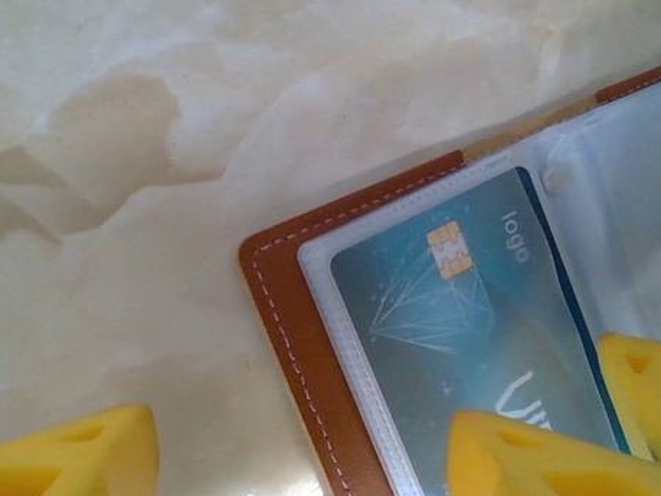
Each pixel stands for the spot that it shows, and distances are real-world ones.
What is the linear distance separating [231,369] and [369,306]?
3.2 cm

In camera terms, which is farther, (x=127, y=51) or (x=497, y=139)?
(x=497, y=139)

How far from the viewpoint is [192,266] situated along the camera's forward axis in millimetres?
117

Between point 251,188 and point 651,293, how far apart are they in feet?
0.34

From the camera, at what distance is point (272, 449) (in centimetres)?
12.3

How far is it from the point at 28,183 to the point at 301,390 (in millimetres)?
69

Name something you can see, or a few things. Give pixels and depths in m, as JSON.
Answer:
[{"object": "table", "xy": [134, 95], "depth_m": 0.113}, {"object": "open card holder", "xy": [285, 326], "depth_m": 0.117}]

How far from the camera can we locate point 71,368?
10.9 centimetres

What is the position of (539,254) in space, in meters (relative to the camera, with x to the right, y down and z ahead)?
(0.048, 0.001, 0.133)

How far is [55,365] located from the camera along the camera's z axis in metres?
0.11

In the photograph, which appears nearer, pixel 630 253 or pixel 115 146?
pixel 115 146

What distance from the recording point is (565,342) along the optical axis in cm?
13.5

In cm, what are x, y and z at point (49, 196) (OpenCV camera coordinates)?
(-5.5, -1.0, 10.8)

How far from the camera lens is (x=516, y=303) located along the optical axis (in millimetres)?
130

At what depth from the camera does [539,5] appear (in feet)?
0.48

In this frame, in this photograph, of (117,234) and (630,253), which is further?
(630,253)

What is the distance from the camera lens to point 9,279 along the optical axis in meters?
0.10

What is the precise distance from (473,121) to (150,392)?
0.318ft
